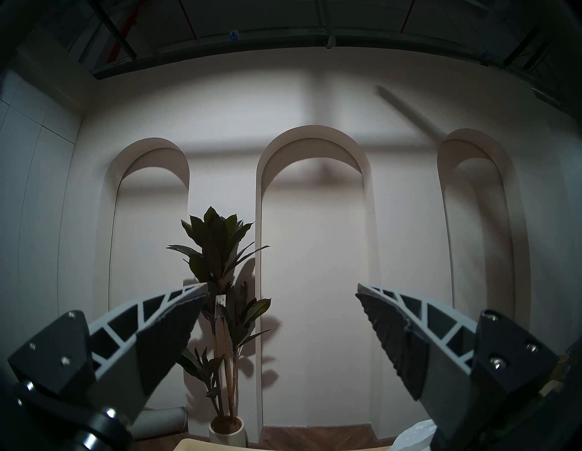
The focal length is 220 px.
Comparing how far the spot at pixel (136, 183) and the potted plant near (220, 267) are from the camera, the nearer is the potted plant near (220, 267).
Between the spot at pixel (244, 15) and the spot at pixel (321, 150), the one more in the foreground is the spot at pixel (321, 150).
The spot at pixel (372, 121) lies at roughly 156 centimeters from the camera.
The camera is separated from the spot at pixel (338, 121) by 157 centimeters.
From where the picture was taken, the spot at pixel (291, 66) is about 168 centimeters away.
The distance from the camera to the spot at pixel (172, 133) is 163 centimeters.
